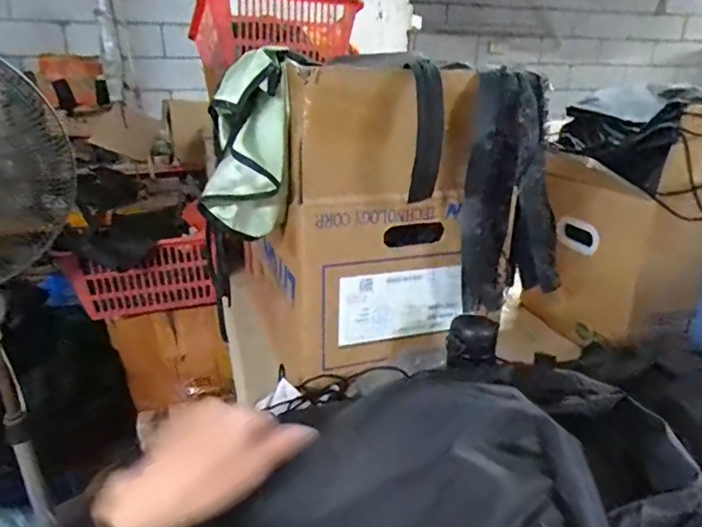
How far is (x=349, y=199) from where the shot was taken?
0.623 meters

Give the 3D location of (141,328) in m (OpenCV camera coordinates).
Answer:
(-0.498, 0.155, 1.208)

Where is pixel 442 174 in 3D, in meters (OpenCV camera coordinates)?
(0.116, -0.113, 0.641)

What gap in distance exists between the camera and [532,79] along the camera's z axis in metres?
0.632

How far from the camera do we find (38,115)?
129.7 centimetres

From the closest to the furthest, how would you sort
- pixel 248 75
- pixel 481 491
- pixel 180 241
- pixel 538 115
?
pixel 481 491 < pixel 248 75 < pixel 538 115 < pixel 180 241

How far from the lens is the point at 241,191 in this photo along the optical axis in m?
0.590

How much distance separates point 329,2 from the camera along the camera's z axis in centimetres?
113.3

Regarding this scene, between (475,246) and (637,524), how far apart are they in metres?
0.339

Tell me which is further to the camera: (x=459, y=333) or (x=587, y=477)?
(x=459, y=333)

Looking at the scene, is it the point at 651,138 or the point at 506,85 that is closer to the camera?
the point at 506,85

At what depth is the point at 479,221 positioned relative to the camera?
2.084 feet

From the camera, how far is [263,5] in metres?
1.099

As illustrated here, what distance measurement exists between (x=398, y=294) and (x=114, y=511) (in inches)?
17.11

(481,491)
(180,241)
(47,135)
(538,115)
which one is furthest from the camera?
(47,135)

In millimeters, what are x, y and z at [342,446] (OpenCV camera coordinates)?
(-7, 152, 421)

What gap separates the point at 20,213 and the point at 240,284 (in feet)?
2.654

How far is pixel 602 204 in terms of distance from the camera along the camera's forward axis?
0.870 m

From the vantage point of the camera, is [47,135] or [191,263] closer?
[191,263]

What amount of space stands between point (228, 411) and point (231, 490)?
0.186ft

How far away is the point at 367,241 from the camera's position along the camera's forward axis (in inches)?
25.37

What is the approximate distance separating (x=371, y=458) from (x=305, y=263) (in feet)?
0.955

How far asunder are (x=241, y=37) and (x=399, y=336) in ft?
2.519
